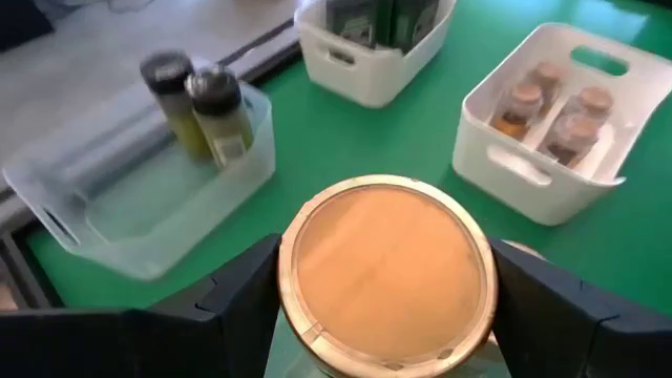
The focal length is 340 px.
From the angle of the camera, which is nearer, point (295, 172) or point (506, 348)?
point (506, 348)

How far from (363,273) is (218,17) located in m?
2.705

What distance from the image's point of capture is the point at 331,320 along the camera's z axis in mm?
83

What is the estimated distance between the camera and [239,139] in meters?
0.321

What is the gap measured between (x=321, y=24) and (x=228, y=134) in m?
0.223

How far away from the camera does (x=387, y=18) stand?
434 millimetres

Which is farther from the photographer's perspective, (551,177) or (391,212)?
(551,177)

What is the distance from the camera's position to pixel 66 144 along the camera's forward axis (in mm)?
315

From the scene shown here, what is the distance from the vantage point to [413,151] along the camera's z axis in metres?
0.386

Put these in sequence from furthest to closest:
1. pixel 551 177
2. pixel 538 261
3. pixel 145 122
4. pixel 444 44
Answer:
pixel 444 44
pixel 145 122
pixel 551 177
pixel 538 261

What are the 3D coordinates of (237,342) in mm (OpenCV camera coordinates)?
(-20, 30, 68)

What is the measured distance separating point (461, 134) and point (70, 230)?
36.3cm

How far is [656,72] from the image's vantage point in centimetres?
33.6

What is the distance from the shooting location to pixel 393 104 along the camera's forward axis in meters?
0.431

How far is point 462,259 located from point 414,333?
0.023 m

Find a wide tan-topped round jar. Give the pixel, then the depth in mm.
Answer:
[383, 264], 90 mm

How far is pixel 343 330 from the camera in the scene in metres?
0.082

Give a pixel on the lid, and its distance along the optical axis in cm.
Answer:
(286,289), 8.5 cm

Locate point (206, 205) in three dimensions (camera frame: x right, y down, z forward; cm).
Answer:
(-12.3, 1.2, 31.4)
